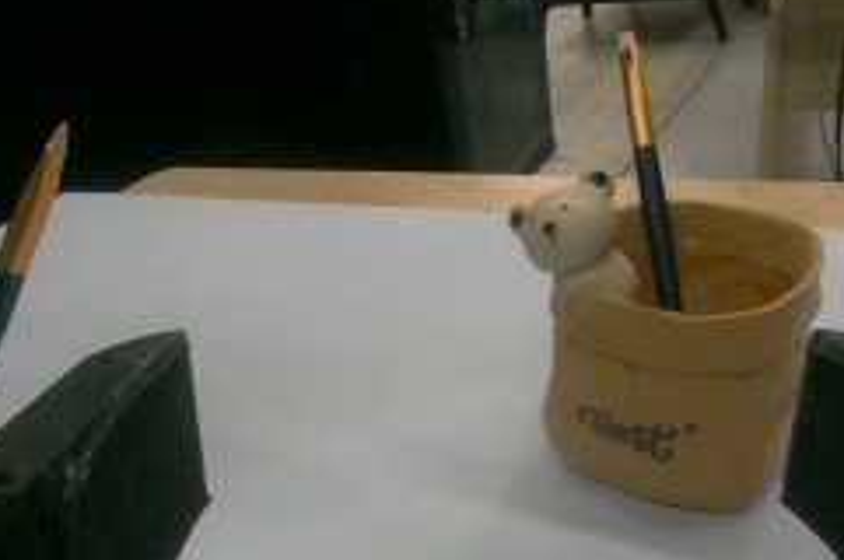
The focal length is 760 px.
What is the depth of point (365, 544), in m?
0.261
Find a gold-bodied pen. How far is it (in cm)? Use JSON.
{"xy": [635, 82], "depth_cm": 25.0}
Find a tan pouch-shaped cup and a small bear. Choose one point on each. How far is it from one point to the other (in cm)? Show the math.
Tan pouch-shaped cup: at (670, 400), depth ≈ 21.9 cm
Small bear: at (562, 225), depth ≈ 21.0 cm
Gap in the image plane ≈ 5.8 cm
Depth gap = 21.9 - 21.0 = 0.9 cm
Straight-line distance = sqrt(gap in the image plane^2 + depth gap^2) = sqrt(5.8^2 + 0.9^2) = 5.9 cm
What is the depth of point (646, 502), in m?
0.254
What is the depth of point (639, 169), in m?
0.249
